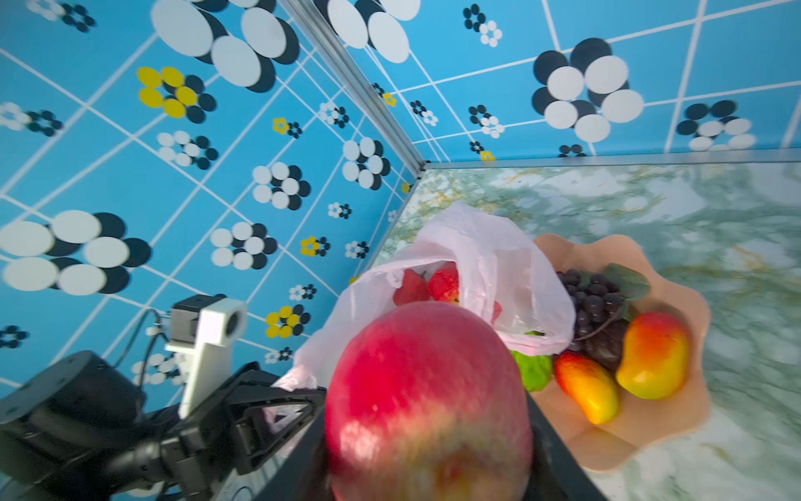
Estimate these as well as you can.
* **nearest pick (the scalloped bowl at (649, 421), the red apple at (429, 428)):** The red apple.
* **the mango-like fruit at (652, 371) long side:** 3 inches.
